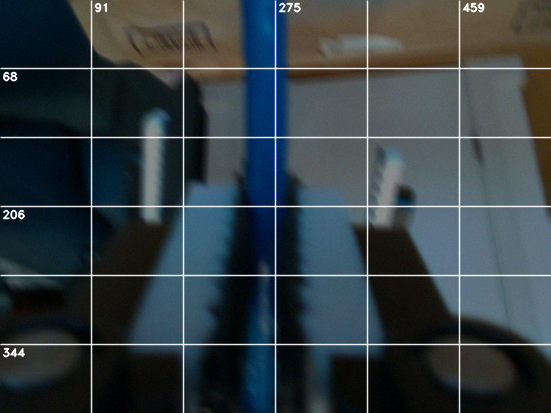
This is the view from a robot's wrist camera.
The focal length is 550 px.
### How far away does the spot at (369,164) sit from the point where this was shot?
The spot at (369,164) is at a depth of 6.6 feet.

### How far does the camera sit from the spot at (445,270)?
The estimated depth of the spot at (445,270) from the camera is 5.9 feet.

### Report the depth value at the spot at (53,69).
Seen from the camera, the spot at (53,69) lies at a depth of 3.7 feet.

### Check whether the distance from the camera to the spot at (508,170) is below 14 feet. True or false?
True.

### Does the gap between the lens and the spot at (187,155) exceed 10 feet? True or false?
False.

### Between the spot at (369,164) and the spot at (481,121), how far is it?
The direct distance between the spot at (481,121) and the spot at (369,164) works out to 1.4 feet.

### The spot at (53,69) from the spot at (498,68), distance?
The spot at (53,69) and the spot at (498,68) are 5.3 feet apart.

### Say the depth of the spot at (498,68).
The camera's distance to the spot at (498,68) comes out to 6.8 feet.

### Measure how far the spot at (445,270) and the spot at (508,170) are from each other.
The Euclidean distance from the spot at (445,270) to the spot at (508,170) measures 1.4 feet.

